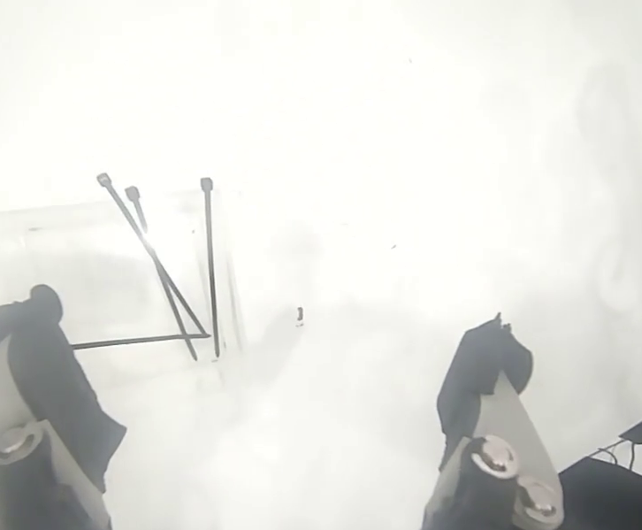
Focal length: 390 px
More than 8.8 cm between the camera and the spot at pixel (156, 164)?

yes

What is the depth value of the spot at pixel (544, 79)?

Around 32.3 cm.

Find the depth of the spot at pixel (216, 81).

22.0 cm.

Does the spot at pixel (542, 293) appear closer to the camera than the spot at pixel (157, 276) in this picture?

no

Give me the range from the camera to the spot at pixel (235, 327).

I'd estimate 22.3 cm.

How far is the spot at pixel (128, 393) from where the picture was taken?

Estimated at 19.7 cm.

